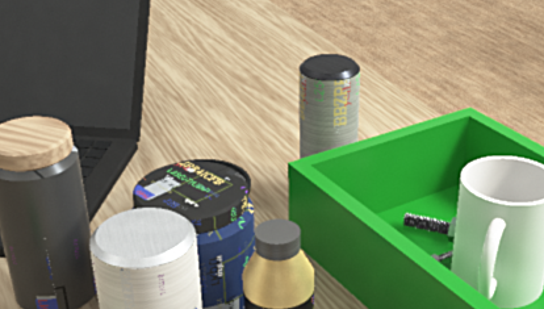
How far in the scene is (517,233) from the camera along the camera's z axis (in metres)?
0.621

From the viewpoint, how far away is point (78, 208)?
0.637 m

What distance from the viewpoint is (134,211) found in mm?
567

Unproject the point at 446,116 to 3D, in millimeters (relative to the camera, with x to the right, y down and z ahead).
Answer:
(160, -35, 789)

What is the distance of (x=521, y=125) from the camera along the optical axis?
233.2 centimetres

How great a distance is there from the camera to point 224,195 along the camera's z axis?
0.609m

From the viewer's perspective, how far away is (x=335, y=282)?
0.695 metres

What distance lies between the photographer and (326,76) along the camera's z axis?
0.730 meters

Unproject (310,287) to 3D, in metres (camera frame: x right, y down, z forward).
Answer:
(0.026, 0.088, 0.569)

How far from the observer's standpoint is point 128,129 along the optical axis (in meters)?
0.902

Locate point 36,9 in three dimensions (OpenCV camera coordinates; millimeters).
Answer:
(-246, -150, 929)

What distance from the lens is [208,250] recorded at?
595mm
